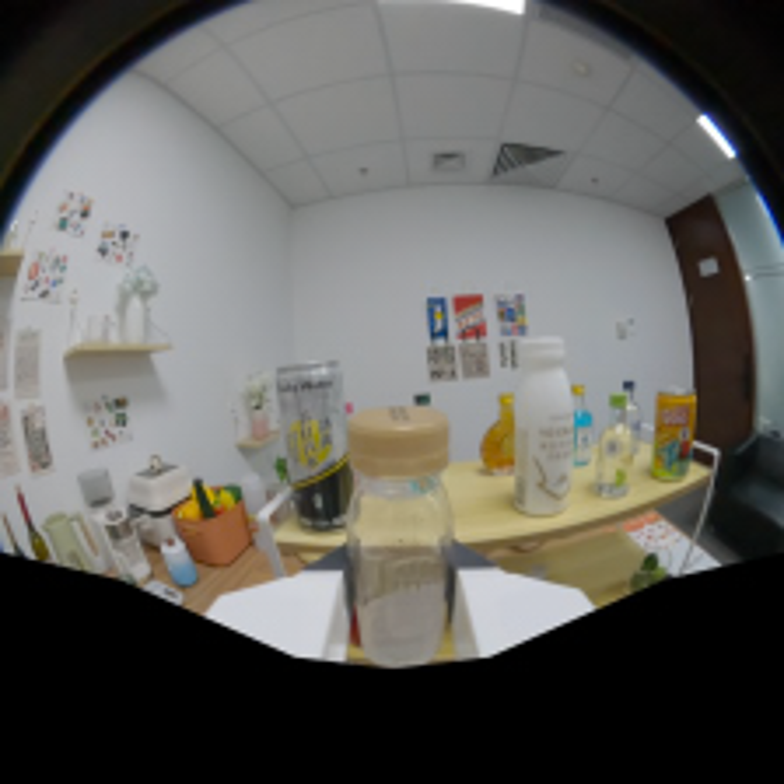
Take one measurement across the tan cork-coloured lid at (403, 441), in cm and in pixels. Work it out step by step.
True size ~ 2.9 cm
Endpoints: (348, 441), (446, 441)
Size in pixels = 446 - 348 = 98 px
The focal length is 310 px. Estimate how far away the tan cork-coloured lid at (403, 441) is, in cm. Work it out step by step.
Distance = focal length * true size / size in pixels = 310 * 2.9 / 98 = 9.2 cm
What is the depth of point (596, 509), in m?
0.21
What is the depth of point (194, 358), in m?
1.07
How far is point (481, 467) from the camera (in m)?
0.37
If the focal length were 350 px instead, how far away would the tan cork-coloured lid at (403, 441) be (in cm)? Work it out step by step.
Distance = focal length * true size / size in pixels = 350 * 2.9 / 98 = 10.4 cm
